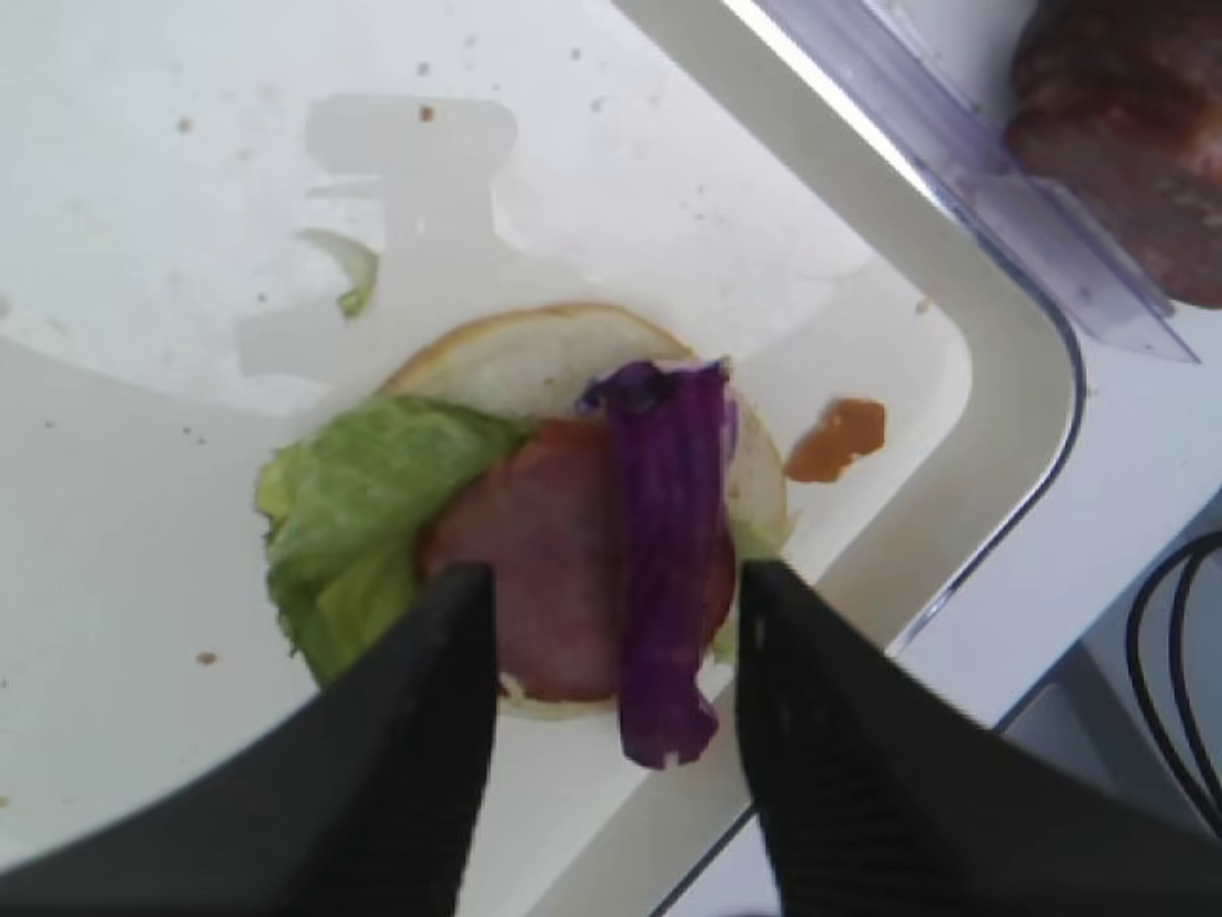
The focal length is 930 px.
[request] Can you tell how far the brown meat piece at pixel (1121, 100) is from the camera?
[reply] 15.8cm.
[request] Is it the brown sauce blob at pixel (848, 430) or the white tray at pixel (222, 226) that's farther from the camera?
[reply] The brown sauce blob.
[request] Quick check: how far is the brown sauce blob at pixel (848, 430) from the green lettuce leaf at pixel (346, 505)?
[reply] 11.0cm.
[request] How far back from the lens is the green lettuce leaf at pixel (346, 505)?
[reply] 15.6cm.
